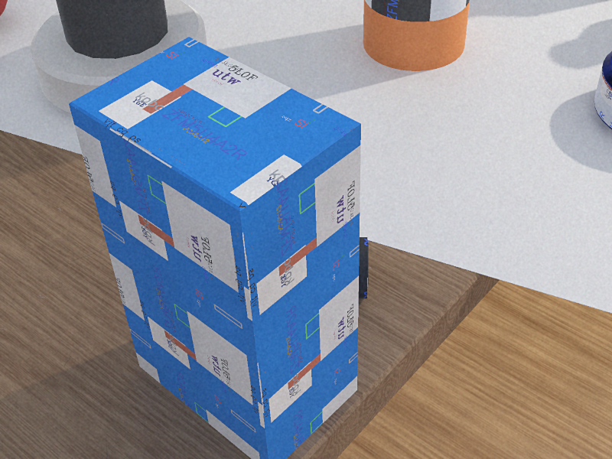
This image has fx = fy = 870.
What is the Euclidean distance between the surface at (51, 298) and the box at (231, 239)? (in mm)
Roughly 217 mm in a straight line.
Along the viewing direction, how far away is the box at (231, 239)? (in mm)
Depth: 295 mm.
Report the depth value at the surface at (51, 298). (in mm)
Looks like 476 mm.
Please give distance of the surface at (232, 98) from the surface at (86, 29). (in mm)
Somewhere around 284 mm.
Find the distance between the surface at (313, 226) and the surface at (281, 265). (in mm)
Roughly 19 mm in a straight line.
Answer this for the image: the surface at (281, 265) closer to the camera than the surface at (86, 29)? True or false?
True
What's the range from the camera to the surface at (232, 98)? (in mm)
325 mm or so.
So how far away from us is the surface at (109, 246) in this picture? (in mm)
Maybe 378 mm.
